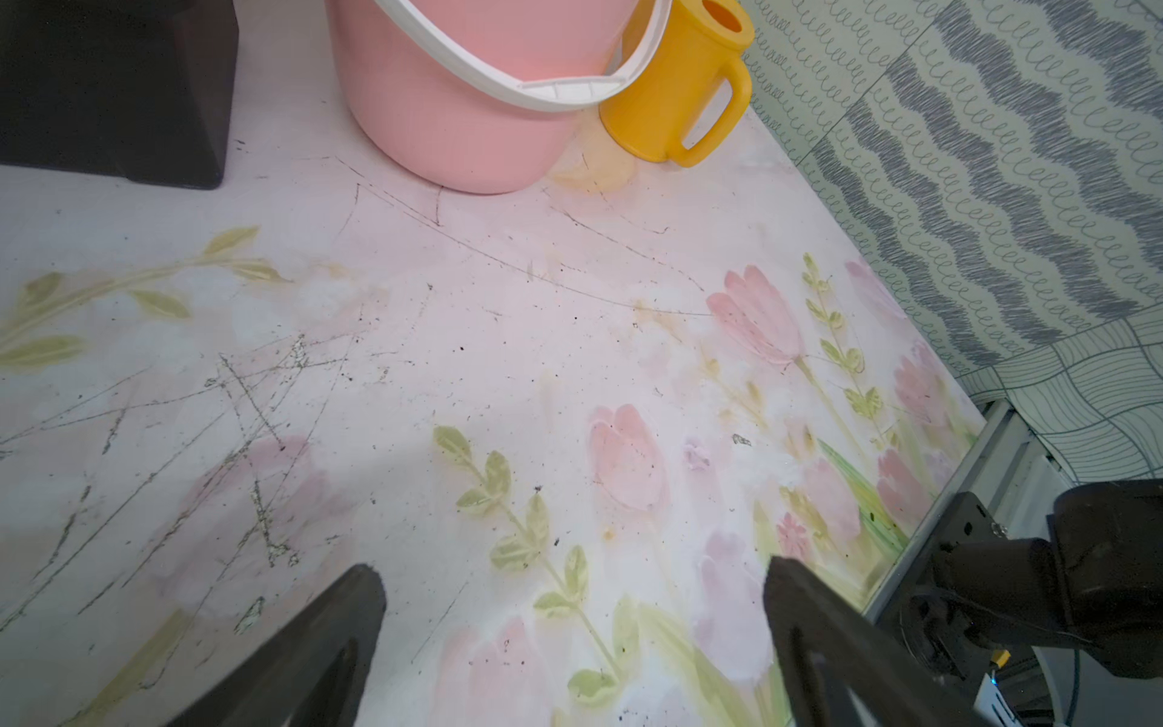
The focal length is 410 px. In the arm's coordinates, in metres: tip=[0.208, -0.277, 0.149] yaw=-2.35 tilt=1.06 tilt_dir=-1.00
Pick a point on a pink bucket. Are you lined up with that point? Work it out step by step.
Pink bucket: pixel (478, 145)
Spot straight below the gripper: (476, 604)
Offset right in the image ≈ -0.039 m
Offset up in the image ≈ 0.233 m
Image right, in the arm's axes = (cos(yaw), sin(yaw)) = (cos(-2.35), sin(-2.35)) = (-0.703, -0.711)
Image up, in the arm's axes = (-sin(yaw), cos(yaw)) = (0.711, -0.703)
Move = offset right × image right + offset up × image up = -0.039 × (-0.703, -0.711) + 0.233 × (0.711, -0.703) = (0.193, -0.136) m
New position = tip + move = (0.208, -0.277) + (0.193, -0.136) = (0.401, -0.413) m
Length of the move = √(0.193² + (-0.136)²) = 0.236 m
Lined up (within 0.02 m)? 0.236 ≥ 0.02, so no
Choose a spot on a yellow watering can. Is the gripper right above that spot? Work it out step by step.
Yellow watering can: pixel (652, 114)
Spot straight below the gripper: (476, 604)
Offset right in the image ≈ 0.107 m
Offset up in the image ≈ 0.370 m
Image right, in the arm's axes = (cos(yaw), sin(yaw)) = (cos(-2.35), sin(-2.35)) = (-0.703, -0.711)
Image up, in the arm's axes = (-sin(yaw), cos(yaw)) = (0.711, -0.703)
Move = offset right × image right + offset up × image up = 0.107 × (-0.703, -0.711) + 0.370 × (0.711, -0.703) = (0.188, -0.336) m
New position = tip + move = (0.208, -0.277) + (0.188, -0.336) = (0.396, -0.613) m
Length of the move = √(0.188² + (-0.336)²) = 0.385 m
Lined up (within 0.02 m)? 0.385 ≥ 0.02, so no
